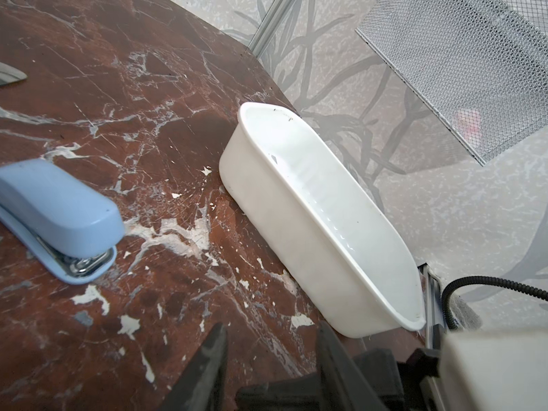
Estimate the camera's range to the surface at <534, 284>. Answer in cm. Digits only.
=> 47.4
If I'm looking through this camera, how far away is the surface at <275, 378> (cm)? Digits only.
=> 15.7
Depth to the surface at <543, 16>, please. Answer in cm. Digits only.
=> 38.7
